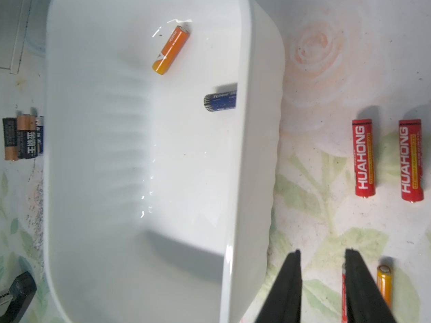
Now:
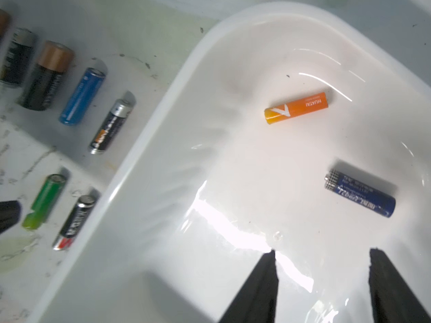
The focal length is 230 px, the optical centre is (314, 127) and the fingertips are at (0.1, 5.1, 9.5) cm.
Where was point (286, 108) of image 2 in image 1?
[163, 53]
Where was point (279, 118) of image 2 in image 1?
[163, 63]
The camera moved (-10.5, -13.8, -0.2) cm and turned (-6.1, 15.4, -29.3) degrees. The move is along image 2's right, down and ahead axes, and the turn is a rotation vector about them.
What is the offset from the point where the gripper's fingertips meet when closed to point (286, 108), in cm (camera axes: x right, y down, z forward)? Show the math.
Same point in image 1: (163, 53)
Lens distortion: small
Without the rotation = (163, 53) rotated by (6.1, -15.4, 29.3) degrees = (128, -100)
Shift in y = -100 - 108 = -208 px
Pixels from centre = -100 - 127 = -227 px
Depth = (focal length · move down - pixels from centre · move ahead) / shift = (230 · (-13.8) - (-227) · (-0.2)) / (-208) = (-3174 - 45.4) / (-208) = -3219.4 / (-208) = 15.5 cm
Right of the camera = (x - centre x) · depth / focal length = (286 - 314) · 15.5 / 230 = -1.9 cm
Down from the camera = (y - centre y) · depth / focal length = (108 - 127) · 15.5 / 230 = -1.3 cm
From the fingertips = (right, down, depth) - fingertips = (-1.9, -1.3, 15.5) - (0.1, 5.1, 9.5) = (-2.0, -6.4, 6.0) cm
Between the fingers? no
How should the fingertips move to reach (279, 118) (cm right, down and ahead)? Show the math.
Same point in image 1: (163, 63)
Lens distortion: small
Without the rotation = (163, 63) rotated by (6.1, -15.4, 29.3) degrees = (122, -88)
Shift in y = -88 - 118 = -206 px
Pixels from centre = -88 - 127 = -215 px
Depth = (focal length · move down - pixels from centre · move ahead) / shift = (230 · (-13.8) - (-215) · (-0.2)) / (-206) = (-3174 - 43) / (-206) = -3217 / (-206) = 15.6 cm
Right of the camera = (x - centre x) · depth / focal length = (279 - 314) · 15.6 / 230 = -2.4 cm
Down from the camera = (y - centre y) · depth / focal length = (118 - 127) · 15.6 / 230 = -0.6 cm
From the fingertips = (right, down, depth) - fingertips = (-2.4, -0.6, 15.6) - (0.1, 5.1, 9.5) = (-2.5, -5.7, 6.1) cm
Between the fingers? no
